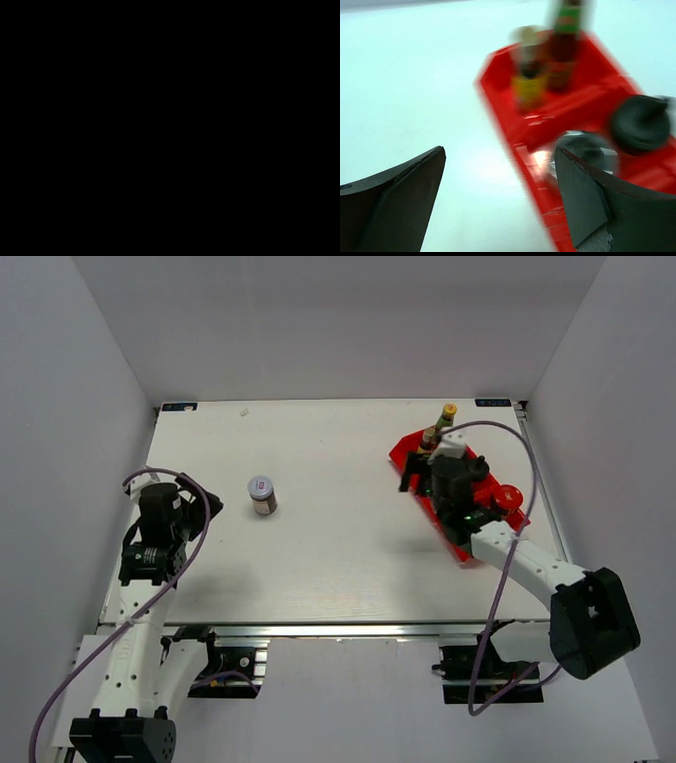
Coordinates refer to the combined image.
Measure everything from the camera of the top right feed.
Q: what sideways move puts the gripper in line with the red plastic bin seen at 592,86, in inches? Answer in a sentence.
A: To line the gripper up with the red plastic bin seen at 592,86, it needs to move 4.6 inches right.
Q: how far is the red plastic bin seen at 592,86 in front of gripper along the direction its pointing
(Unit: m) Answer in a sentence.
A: In the pointing direction, the distance still to close between the jaws and the red plastic bin seen at 592,86 is 0.133 metres.
